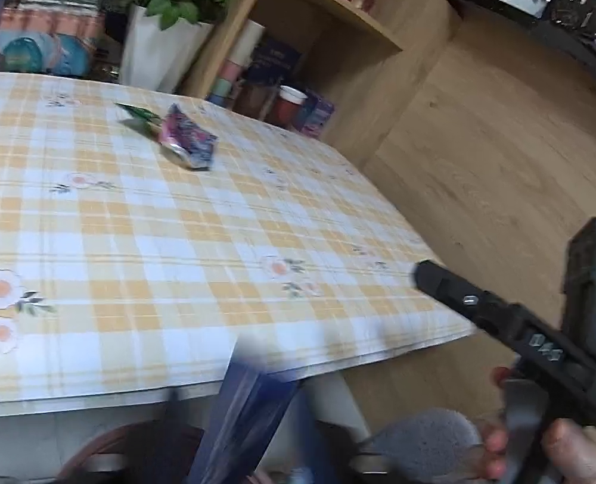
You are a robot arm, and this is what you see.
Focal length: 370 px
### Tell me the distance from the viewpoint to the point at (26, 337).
178 mm

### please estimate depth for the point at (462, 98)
838 mm

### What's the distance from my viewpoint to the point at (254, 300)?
326 mm

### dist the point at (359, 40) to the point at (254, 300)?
908 mm

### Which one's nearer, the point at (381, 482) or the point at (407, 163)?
the point at (381, 482)

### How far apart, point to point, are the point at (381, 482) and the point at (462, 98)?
975 mm

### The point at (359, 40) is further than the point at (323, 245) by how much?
450 mm

